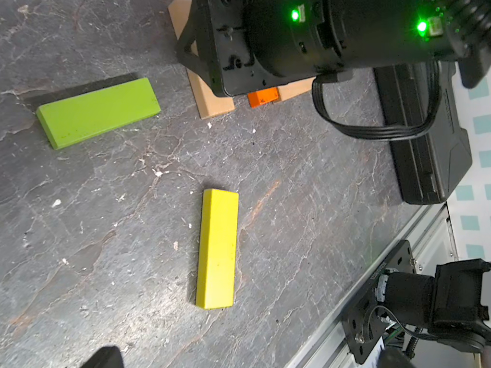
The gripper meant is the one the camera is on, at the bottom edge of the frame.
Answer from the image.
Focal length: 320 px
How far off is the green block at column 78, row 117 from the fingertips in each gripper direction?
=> About 10.5 centimeters left, 3.2 centimeters up and 13.5 centimeters forward.
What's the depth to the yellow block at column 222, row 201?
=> 26.8 centimeters.
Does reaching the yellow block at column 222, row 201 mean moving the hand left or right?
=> Left.
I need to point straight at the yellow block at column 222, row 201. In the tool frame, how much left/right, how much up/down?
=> To line the gripper up with the yellow block at column 222, row 201 in its own frame, it should move 2.0 centimeters left and 4.5 centimeters down.
